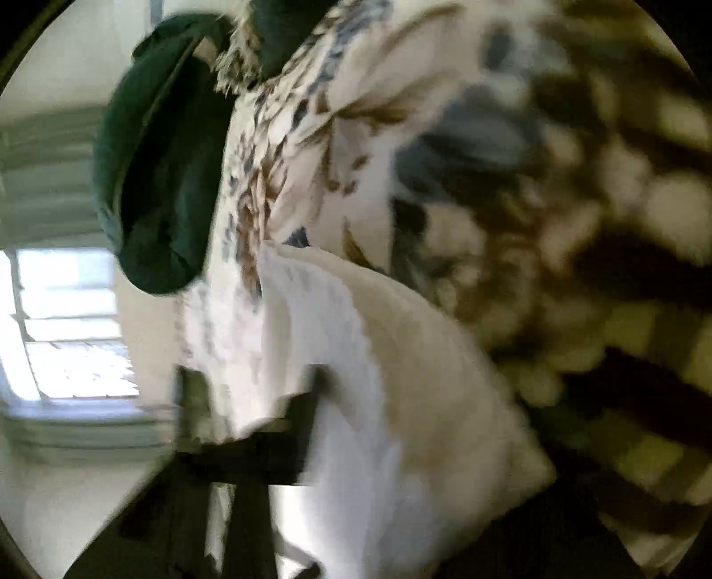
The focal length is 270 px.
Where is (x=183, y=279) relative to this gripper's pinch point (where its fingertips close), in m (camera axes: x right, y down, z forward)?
(-0.402, -0.093, 0.427)

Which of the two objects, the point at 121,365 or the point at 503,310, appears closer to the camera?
the point at 503,310

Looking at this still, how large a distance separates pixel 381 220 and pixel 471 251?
4.1cm

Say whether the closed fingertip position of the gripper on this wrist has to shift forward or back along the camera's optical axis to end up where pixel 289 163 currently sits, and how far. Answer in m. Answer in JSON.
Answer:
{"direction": "forward", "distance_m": 0.051}

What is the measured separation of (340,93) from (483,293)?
0.138m

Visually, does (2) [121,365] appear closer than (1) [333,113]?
No

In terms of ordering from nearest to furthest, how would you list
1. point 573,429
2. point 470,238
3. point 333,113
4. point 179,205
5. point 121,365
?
1. point 573,429
2. point 470,238
3. point 333,113
4. point 179,205
5. point 121,365

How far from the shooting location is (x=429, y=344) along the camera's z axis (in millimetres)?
72

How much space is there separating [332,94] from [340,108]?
0.072 feet

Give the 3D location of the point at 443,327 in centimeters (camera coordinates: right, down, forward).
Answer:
(2.5, 0.7, 7.3)

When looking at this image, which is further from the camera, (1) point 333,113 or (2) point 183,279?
(2) point 183,279

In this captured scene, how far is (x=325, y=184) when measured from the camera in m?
0.135

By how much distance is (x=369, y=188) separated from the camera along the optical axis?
105 millimetres

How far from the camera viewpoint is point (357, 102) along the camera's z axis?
110mm

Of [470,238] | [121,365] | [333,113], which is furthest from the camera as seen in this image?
[121,365]

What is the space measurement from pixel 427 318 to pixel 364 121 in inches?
3.71

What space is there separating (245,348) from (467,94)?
301 millimetres

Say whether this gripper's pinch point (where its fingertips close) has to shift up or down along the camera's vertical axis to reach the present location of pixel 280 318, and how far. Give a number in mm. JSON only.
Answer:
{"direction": "up", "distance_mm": 28}

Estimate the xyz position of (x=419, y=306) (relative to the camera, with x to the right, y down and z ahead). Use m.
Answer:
(0.019, 0.001, 0.079)

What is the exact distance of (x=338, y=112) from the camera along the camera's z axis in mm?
125

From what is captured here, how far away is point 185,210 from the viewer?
0.477m

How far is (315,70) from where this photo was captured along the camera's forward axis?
15.5 centimetres

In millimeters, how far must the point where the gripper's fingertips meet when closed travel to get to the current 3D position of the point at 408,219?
79

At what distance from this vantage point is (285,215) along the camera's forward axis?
0.182 metres

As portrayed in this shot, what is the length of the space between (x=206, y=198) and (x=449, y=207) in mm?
571

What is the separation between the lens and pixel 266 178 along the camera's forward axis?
0.743 ft

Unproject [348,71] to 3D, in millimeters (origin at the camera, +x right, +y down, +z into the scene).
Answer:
(-3, -134, 117)
